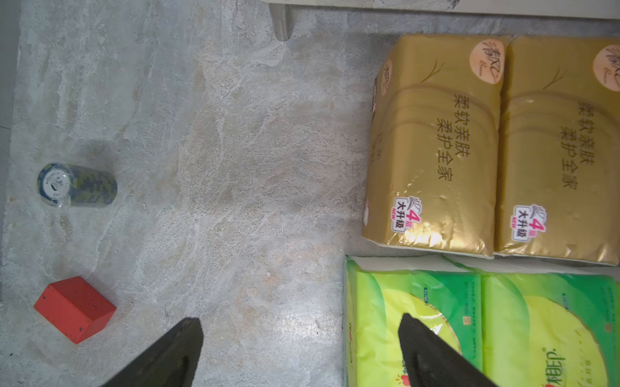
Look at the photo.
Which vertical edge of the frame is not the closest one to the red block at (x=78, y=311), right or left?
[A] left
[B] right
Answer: [B] right
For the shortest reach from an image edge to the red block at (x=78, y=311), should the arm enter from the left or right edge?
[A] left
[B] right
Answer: [A] left
